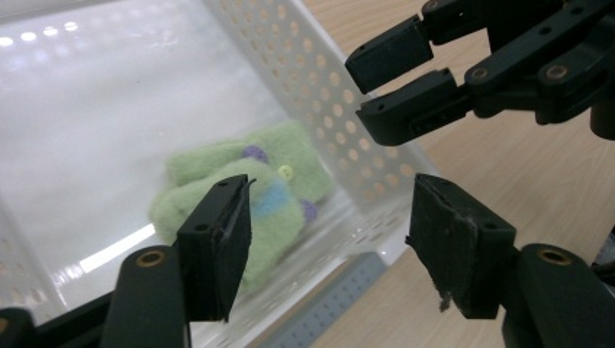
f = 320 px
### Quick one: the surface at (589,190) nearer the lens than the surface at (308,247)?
Nope.

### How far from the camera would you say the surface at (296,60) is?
0.230m.

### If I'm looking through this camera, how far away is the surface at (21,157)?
0.192m.

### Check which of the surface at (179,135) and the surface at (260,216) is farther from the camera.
The surface at (179,135).

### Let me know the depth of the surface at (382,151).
0.208m.

